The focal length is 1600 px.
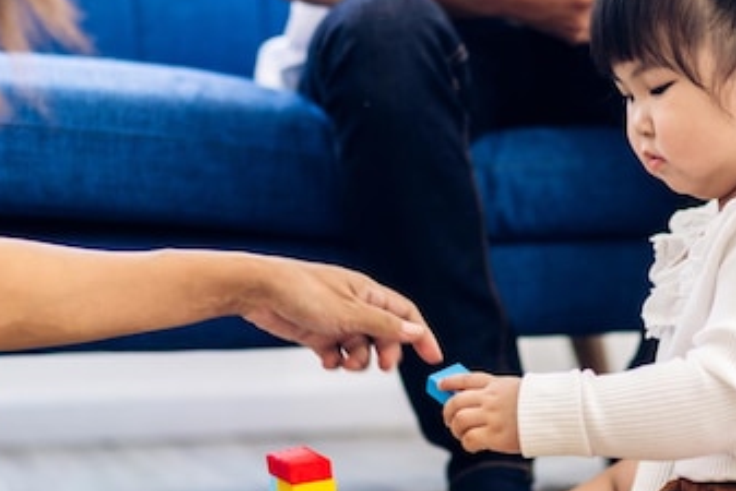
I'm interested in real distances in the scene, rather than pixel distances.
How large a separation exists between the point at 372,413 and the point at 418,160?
46.0 inches

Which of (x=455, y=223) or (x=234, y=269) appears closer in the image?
(x=234, y=269)

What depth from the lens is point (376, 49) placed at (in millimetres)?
1554

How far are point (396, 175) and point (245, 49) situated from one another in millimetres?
744

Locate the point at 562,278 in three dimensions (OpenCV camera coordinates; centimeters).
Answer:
(21, 4, 170)

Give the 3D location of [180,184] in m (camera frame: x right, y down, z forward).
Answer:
(-0.19, -0.06, 1.59)

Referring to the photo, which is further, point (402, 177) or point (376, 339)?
point (402, 177)

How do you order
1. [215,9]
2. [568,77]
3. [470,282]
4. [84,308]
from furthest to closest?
[215,9], [568,77], [470,282], [84,308]

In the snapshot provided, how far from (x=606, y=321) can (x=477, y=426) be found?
69 centimetres

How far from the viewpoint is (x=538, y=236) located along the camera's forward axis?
1.70m

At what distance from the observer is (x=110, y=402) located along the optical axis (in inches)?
99.9

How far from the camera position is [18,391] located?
2.53m

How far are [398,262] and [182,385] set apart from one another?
3.73 ft

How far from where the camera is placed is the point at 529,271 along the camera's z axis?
169cm

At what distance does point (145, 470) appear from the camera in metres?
2.19

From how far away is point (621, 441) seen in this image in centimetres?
105

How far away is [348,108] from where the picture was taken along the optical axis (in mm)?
1574

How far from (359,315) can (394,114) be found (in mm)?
497

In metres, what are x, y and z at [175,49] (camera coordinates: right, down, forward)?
(-0.26, -0.27, 2.19)

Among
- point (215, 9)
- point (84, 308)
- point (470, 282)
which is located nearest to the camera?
point (84, 308)

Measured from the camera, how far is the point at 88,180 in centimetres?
158

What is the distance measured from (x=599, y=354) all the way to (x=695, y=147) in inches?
45.0

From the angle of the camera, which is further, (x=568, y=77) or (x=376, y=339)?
(x=568, y=77)
